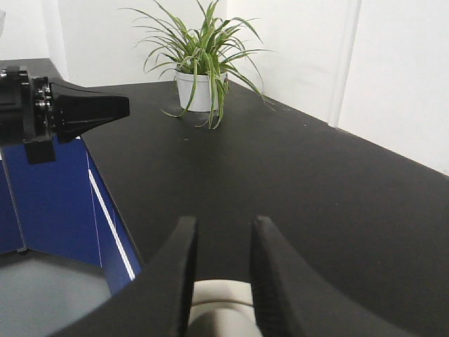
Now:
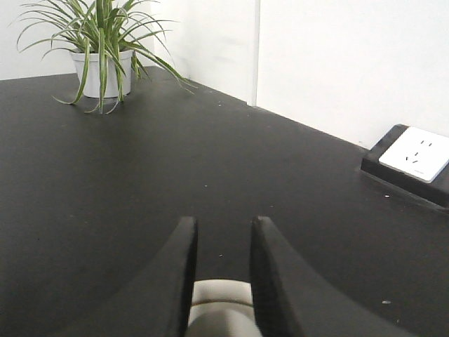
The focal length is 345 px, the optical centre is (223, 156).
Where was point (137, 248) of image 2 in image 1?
[311, 252]
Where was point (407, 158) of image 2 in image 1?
out of view
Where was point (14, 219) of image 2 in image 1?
[207, 222]
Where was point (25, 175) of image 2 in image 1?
[188, 185]
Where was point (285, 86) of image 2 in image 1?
[371, 115]
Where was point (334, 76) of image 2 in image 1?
[424, 113]
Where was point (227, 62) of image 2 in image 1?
[309, 86]
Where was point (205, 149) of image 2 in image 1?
[316, 170]
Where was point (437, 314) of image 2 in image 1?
out of view
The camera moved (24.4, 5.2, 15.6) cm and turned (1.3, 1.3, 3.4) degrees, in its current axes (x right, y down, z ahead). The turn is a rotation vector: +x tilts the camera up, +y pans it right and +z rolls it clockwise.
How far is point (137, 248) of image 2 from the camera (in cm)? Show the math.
Same point in image 1: (311, 252)
Lens distortion: small
Without the rotation = (311, 252) rotated by (-1.3, -1.3, -3.4) degrees = (309, 255)
Disparity in x = 309 - 137 = 172 px
Pixels from centre = 309 - 223 = 86 px
Depth = (focal length × move right - pixels from centre × move ahead) / disparity = (345 × 24.4 - 86 × 15.6) / 172 = (8418 - 1341.6) / 172 = 7076.4 / 172 = 41.1 cm
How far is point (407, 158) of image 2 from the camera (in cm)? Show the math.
Same point in image 1: out of view, so can't triangulate
Depth ≈ 56.3 cm
